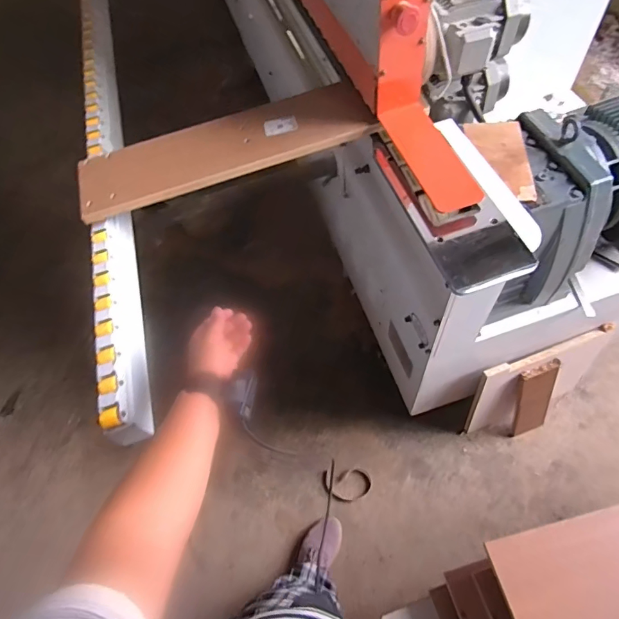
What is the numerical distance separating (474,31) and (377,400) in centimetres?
113.3

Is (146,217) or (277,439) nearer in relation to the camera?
(146,217)

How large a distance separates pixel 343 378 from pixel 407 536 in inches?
21.30

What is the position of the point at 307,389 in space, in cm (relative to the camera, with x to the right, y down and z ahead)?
(-0.6, 29.0, 156.1)

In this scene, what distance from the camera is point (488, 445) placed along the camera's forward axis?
150.6cm

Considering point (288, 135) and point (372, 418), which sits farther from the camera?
point (372, 418)

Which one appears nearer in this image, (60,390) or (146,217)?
(146,217)

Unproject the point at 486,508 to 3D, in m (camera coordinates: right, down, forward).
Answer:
(0.545, 0.614, 1.322)

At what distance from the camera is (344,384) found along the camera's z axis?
5.143 feet

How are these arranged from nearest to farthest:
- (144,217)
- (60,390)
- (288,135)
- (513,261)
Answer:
(513,261)
(288,135)
(144,217)
(60,390)

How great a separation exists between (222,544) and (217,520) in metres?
0.070

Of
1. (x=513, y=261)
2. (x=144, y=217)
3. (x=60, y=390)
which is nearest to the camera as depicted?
(x=513, y=261)

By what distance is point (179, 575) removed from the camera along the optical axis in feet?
4.026

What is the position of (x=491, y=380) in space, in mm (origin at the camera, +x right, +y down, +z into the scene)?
(495, 193, 1169)

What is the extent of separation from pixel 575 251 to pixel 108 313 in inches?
34.04

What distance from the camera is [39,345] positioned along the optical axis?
1737mm

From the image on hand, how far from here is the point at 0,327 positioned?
5.978 ft

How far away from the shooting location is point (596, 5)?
113.8cm

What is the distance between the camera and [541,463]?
1444mm

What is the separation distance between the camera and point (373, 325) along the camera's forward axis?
59.07 inches

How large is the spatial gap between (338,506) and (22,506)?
1.080 m

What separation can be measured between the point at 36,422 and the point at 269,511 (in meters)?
0.934

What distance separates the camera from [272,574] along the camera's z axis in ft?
4.106
